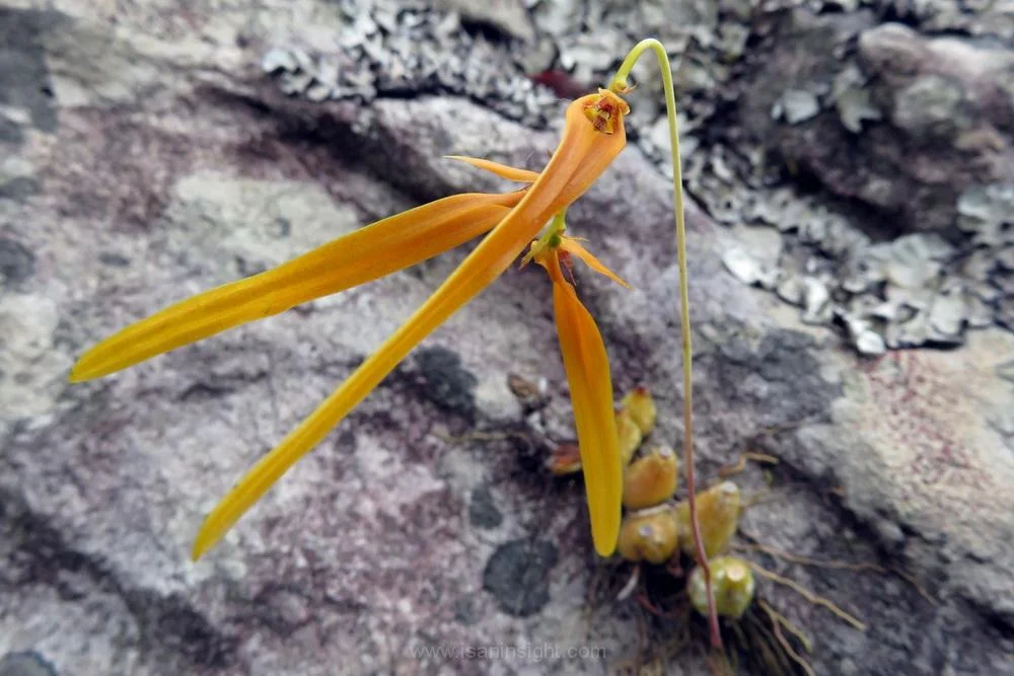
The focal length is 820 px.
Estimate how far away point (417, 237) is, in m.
0.058
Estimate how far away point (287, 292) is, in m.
0.055
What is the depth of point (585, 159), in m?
0.056
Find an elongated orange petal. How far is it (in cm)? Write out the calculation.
Location: (439, 305)
Edges: (192, 552), (622, 123)
Apparent span = sqrt((622 - 192)**2 + (552 - 123)**2) = 607 px
True span ~ 3.9 cm
Depth = focal length * true span / apparent span = 820 * 3.9 / 607 = 5.3 cm
